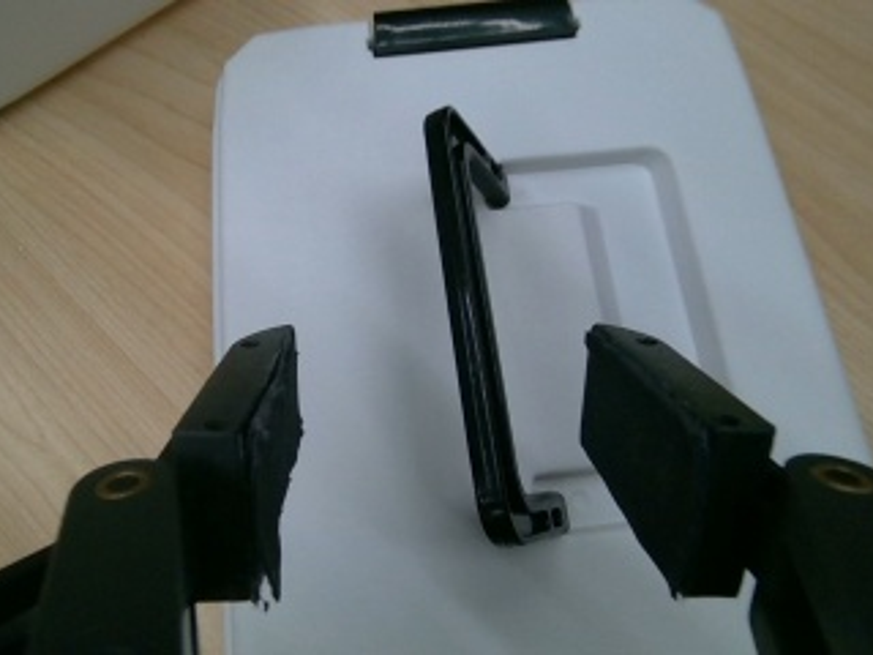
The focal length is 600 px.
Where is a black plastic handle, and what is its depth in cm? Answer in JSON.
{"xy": [522, 517], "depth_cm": 12.4}
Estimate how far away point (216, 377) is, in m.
0.084
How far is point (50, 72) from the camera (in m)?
0.221
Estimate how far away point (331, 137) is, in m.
0.191
